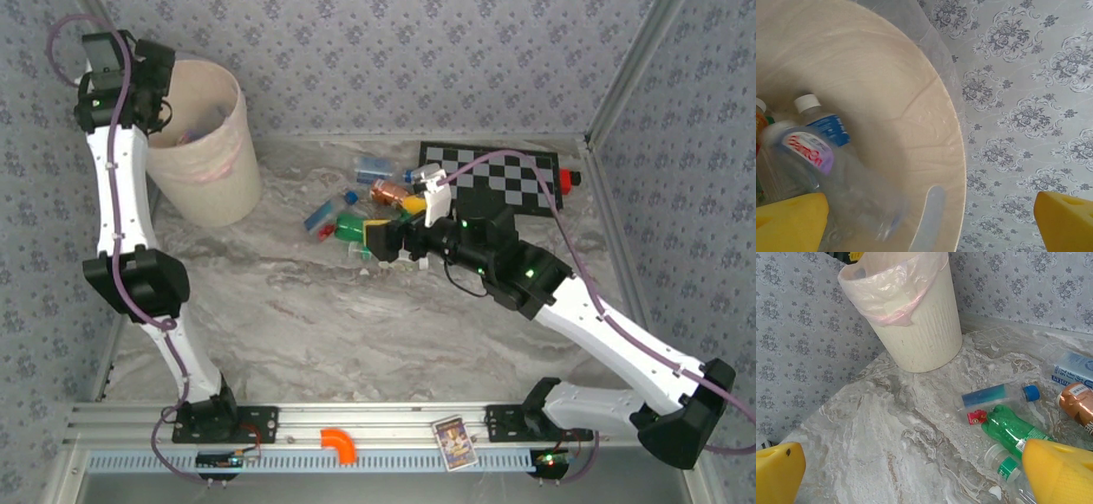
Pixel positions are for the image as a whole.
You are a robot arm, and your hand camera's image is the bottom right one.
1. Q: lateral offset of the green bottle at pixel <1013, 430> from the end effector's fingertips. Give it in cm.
right: 16.9cm
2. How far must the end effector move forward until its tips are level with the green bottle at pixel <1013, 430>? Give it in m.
around 0.215m
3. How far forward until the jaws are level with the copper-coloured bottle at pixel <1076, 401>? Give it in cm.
around 23.6cm
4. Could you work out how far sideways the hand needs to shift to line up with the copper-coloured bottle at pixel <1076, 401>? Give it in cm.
right: 27.3cm
